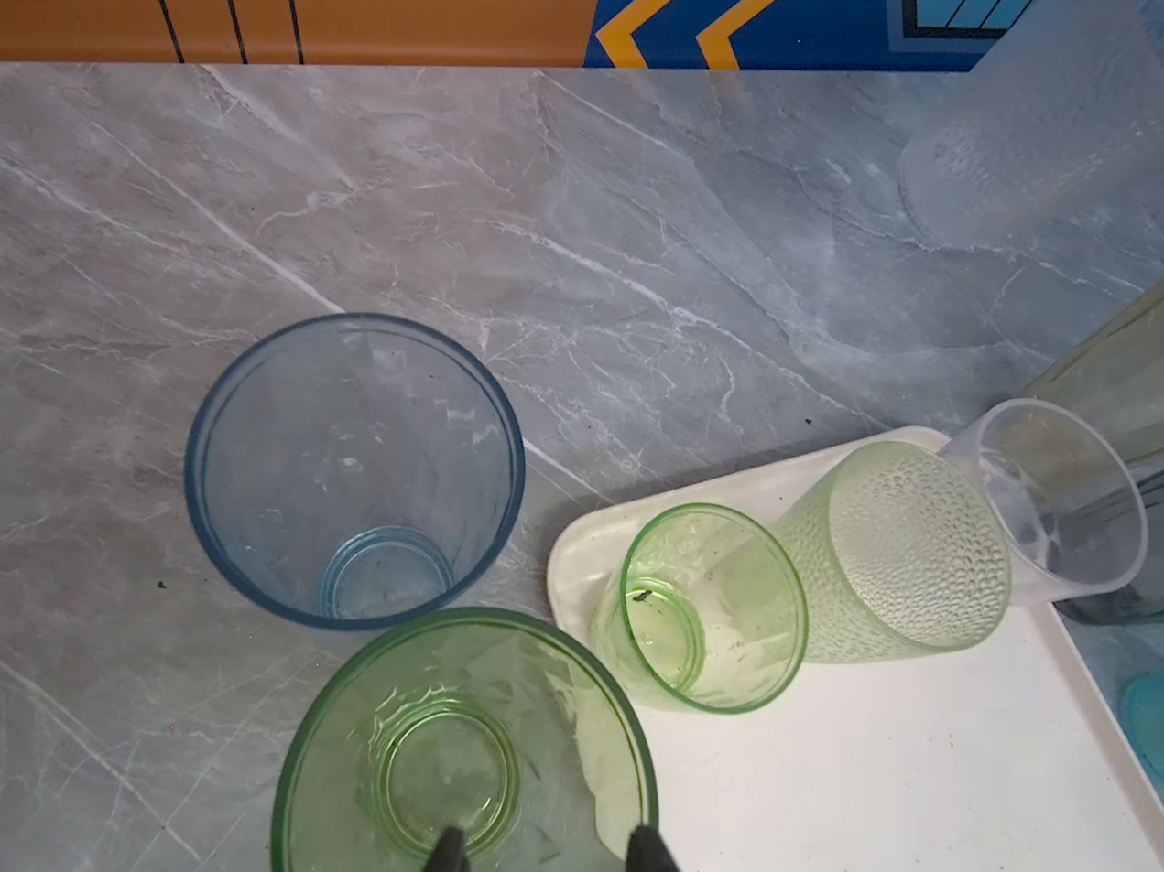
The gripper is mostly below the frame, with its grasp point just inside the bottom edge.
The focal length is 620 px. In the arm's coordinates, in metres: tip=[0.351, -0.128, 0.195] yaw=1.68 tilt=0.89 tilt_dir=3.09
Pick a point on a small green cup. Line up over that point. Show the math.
Small green cup: at (697, 624)
Going straight down, the gripper lands at: (460, 826)
Error right in the picture ≈ 0.110 m
Error up in the picture ≈ 0.082 m
Picture right, in the arm's axes = (cos(yaw), sin(yaw)) = (cos(1.68), sin(1.68)) = (-0.109, 0.994)
Picture up, in the arm's axes = (-sin(yaw), cos(yaw)) = (-0.994, -0.109)
Move = error right × picture right + error up × picture up = 0.110 × (-0.109, 0.994) + 0.082 × (-0.994, -0.109) = (-0.093, 0.100) m
Goal = tip + move = (0.351, -0.128) + (-0.093, 0.100) = (0.258, -0.028) m
Distance to move = √((-0.093)² + 0.100²) = 0.137 m
Already lined up (within 0.02 m)? 0.137 ≥ 0.02, so no
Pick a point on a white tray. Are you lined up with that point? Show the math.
White tray: at (930, 853)
Going straight down, the gripper lands at: (460, 826)
Error right in the picture ≈ 0.221 m
Error up in the picture ≈ -0.014 m
Picture right, in the arm's axes = (cos(yaw), sin(yaw)) = (cos(1.68), sin(1.68)) = (-0.109, 0.994)
Picture up, in the arm's axes = (-sin(yaw), cos(yaw)) = (-0.994, -0.109)
Move = error right × picture right + error up × picture up = 0.221 × (-0.109, 0.994) + (-0.014) × (-0.994, -0.109) = (-0.010, 0.221) m
Goal = tip + move = (0.351, -0.128) + (-0.010, 0.221) = (0.341, 0.093) m
Distance to move = √((-0.010)² + 0.221²) = 0.221 m
Lined up (within 0.02 m)? 0.221 ≥ 0.02, so no
